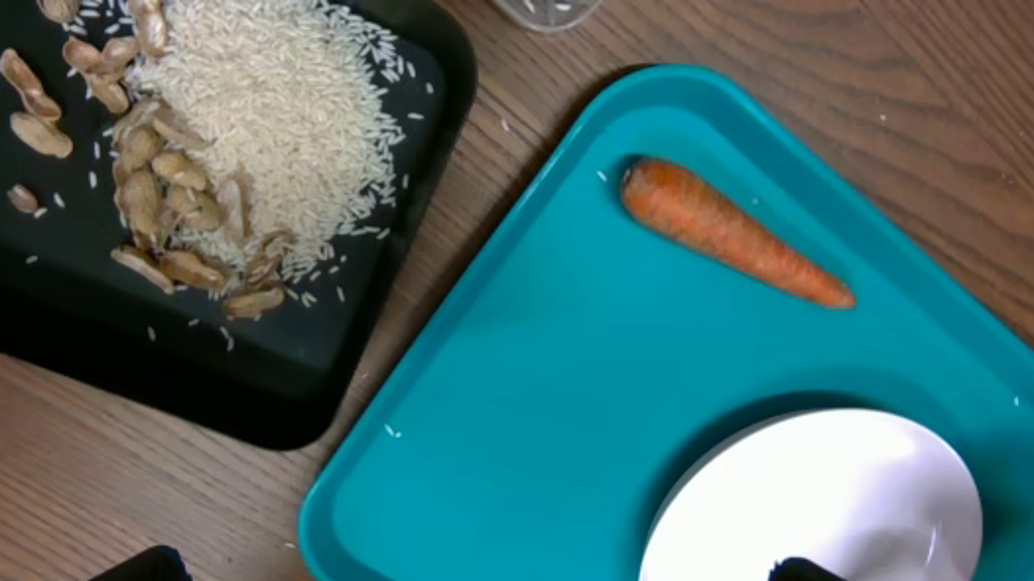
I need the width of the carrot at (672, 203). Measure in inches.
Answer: 0.9 in
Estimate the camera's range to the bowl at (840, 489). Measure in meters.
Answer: 0.344 m
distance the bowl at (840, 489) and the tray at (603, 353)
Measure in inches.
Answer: 6.2 in
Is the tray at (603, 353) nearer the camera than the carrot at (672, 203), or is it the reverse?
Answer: The carrot
